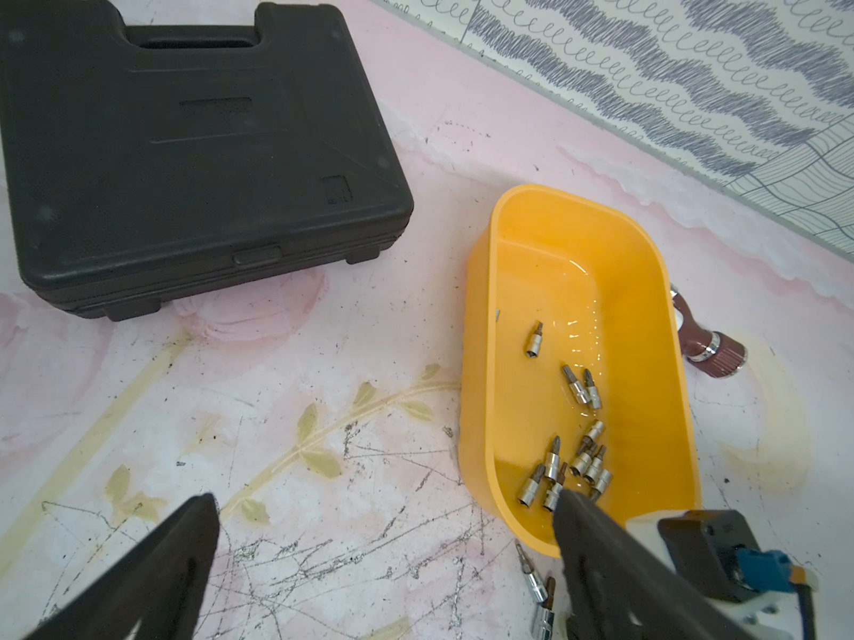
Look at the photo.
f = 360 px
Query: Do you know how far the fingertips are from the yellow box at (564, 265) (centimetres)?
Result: 32.2
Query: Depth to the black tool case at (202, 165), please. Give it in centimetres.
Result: 21.8
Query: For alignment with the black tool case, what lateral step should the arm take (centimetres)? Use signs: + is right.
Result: -11.1
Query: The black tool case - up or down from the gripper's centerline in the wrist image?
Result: up
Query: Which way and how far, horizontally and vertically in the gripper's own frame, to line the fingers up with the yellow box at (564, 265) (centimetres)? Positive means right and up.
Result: (17.4, -3.2)
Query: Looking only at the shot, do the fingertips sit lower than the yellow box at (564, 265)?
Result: yes
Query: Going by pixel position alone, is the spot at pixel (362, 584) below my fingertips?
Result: yes
